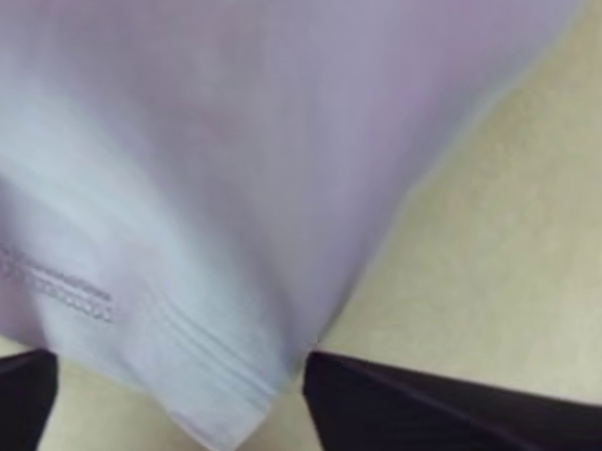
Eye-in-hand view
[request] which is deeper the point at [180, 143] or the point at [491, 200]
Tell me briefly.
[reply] The point at [491, 200] is further away.
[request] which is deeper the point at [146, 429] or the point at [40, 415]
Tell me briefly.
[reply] The point at [146, 429] is further away.
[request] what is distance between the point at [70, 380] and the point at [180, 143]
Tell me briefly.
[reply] My estimate is 5.8 centimeters.
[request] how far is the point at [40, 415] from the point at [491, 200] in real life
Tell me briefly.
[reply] Roughly 10.5 centimeters in a straight line.
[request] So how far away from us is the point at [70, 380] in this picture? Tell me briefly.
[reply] It's roughly 10.8 centimeters from the lens.
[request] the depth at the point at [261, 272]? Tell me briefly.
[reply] Estimated at 10.8 centimeters.
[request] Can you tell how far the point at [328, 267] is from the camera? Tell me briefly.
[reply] The depth is 11.4 centimeters.
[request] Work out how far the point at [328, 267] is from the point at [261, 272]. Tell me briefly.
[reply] Roughly 1.5 centimeters.
